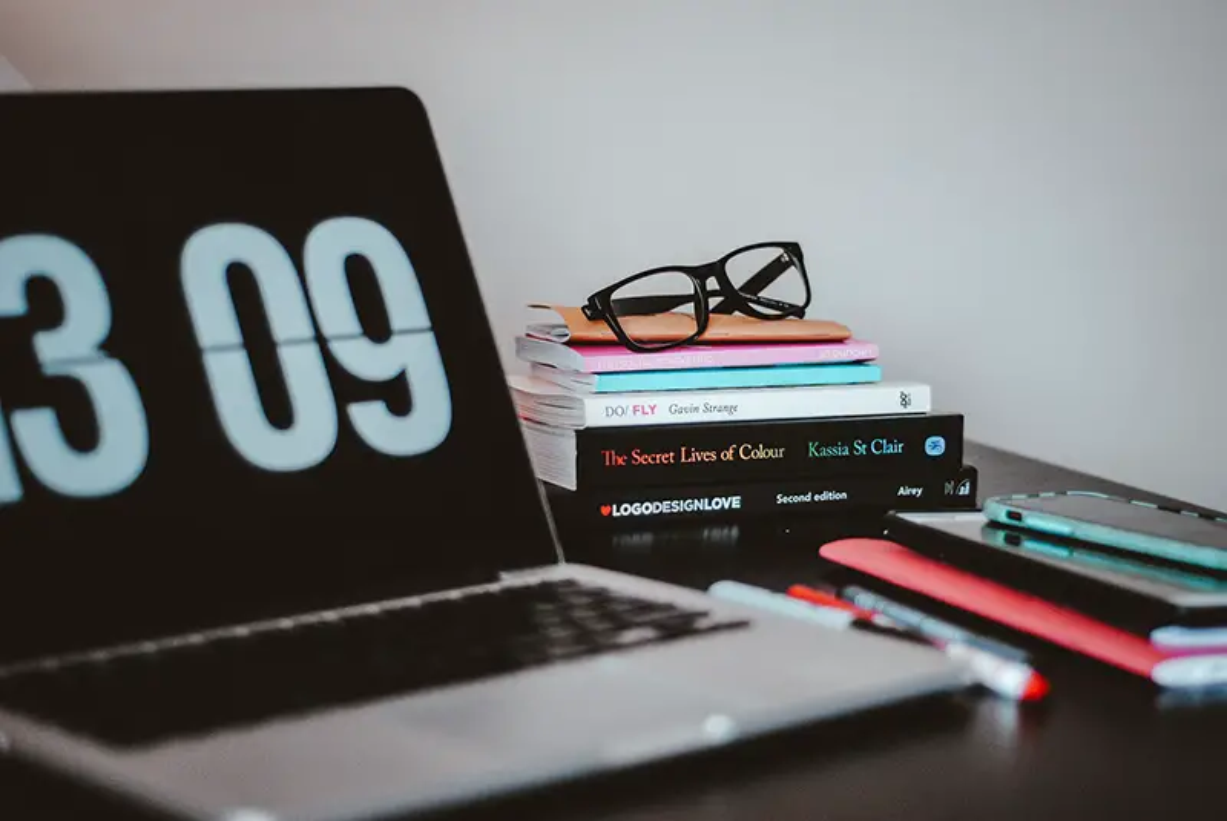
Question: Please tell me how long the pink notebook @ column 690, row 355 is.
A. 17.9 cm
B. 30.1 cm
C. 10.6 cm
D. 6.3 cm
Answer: A

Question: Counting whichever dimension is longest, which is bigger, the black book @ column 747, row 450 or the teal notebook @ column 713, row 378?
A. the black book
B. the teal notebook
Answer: A

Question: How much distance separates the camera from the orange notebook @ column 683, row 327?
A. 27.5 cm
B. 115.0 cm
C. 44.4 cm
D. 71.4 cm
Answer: B

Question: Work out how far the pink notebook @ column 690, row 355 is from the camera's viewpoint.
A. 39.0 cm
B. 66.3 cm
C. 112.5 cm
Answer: C

